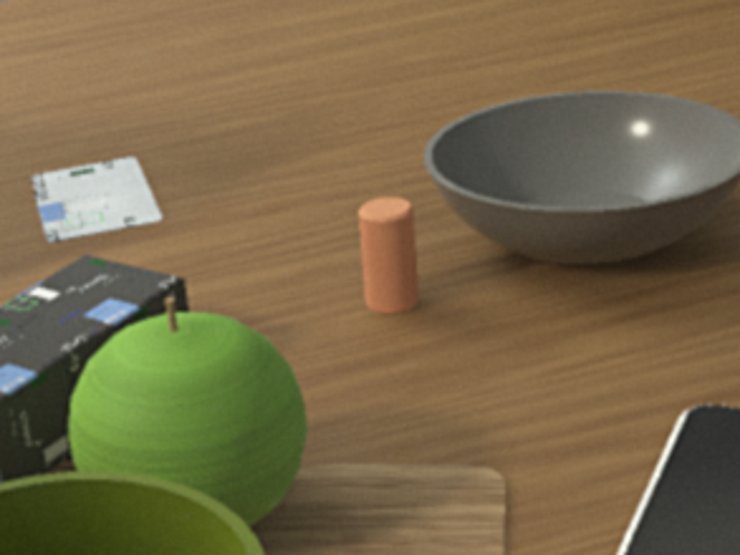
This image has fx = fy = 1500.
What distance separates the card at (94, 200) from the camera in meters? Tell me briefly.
The z-distance from the camera to the card at (94, 200) is 0.708 m.
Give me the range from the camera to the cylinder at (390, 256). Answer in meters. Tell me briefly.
The depth of the cylinder at (390, 256) is 0.573 m.
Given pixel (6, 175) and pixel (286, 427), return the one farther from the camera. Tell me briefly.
Between pixel (6, 175) and pixel (286, 427), the greater distance from the camera belongs to pixel (6, 175).
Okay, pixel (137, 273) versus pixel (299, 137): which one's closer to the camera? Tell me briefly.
The nearer to the camera, of pixel (137, 273) and pixel (299, 137), is pixel (137, 273).
